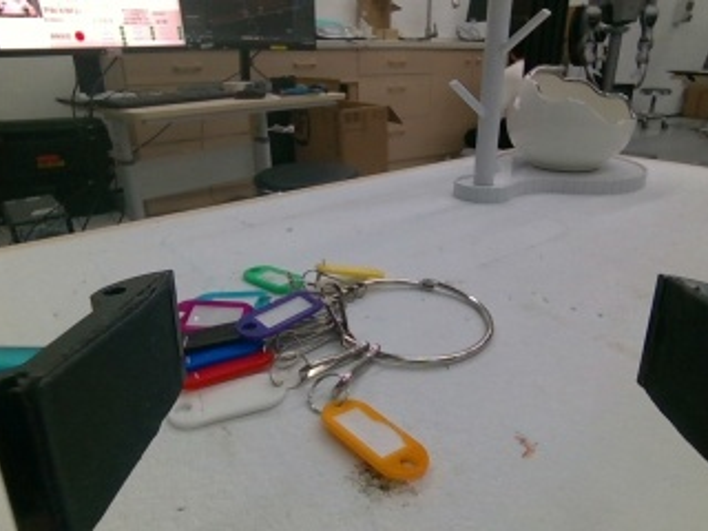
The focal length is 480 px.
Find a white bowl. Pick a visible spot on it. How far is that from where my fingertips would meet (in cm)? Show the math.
Where the fingertips would meet: at (403, 297), depth ≈ 11.4 cm
White bowl: at (569, 120), depth ≈ 48.2 cm
Forward = object depth - fingertip depth = 48.2 - 11.4 = 36.8 cm
Right of the fingertips ≈ 19.9 cm
Down from the fingertips ≈ -15.4 cm
Straight-line distance = sqrt(forward^2 + right^2 + down^2) = sqrt(36.8^2 + 19.9^2 + (-15.4)^2) = 44.6 cm
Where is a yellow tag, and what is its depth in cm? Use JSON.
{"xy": [363, 430], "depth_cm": 18.5}
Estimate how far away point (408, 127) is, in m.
2.837
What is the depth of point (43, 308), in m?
0.279
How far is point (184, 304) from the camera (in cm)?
27.6
